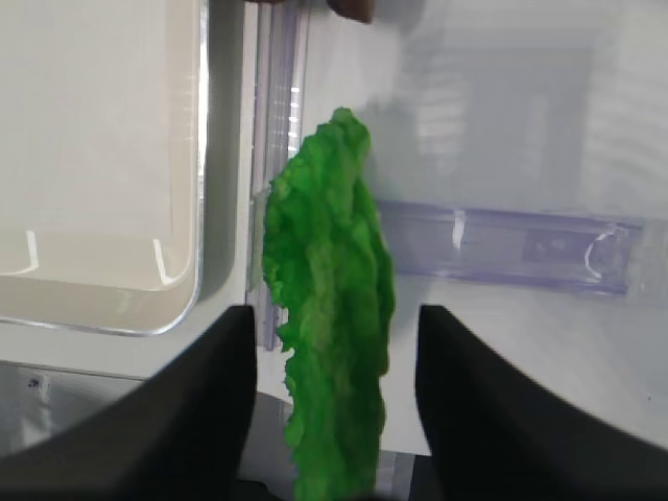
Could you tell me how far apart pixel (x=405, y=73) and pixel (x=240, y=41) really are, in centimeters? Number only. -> 7.0
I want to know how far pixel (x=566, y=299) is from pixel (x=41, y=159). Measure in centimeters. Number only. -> 24.4
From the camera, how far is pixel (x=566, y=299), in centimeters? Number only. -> 23.2
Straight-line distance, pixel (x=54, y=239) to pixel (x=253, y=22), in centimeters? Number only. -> 13.5
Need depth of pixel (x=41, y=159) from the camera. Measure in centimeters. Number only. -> 23.0
